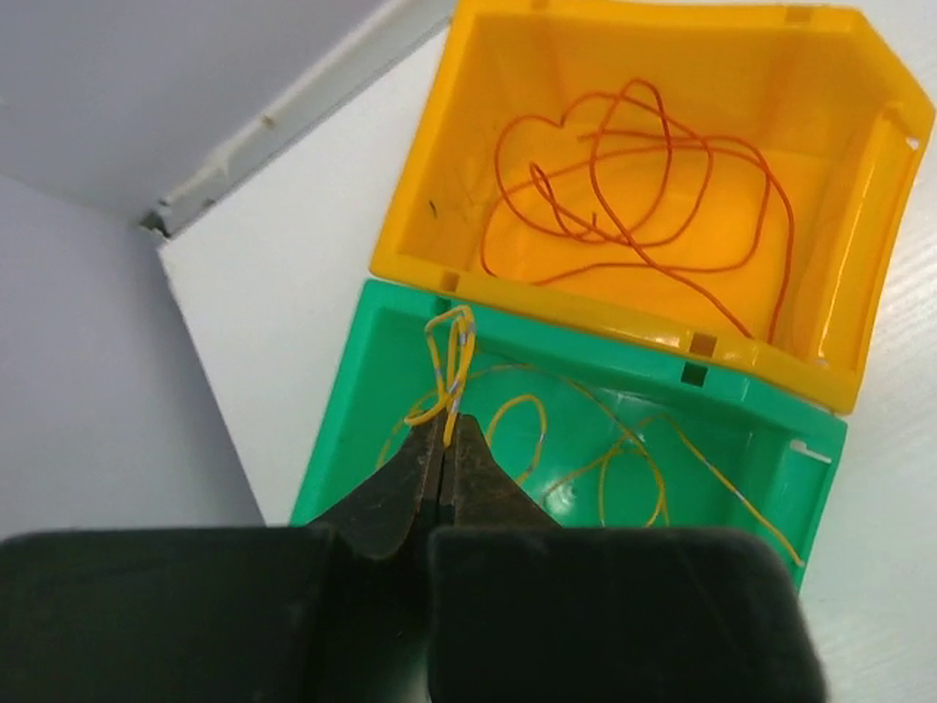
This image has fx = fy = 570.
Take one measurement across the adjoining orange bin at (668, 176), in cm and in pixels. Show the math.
Actual span ≈ 17.9 cm
Edge pixels: (434, 88), (897, 226)
Span in the image = sqrt((897 - 434)^2 + (226 - 88)^2) = 483 px
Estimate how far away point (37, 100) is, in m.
0.295
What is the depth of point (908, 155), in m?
0.206
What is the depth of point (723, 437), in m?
0.239
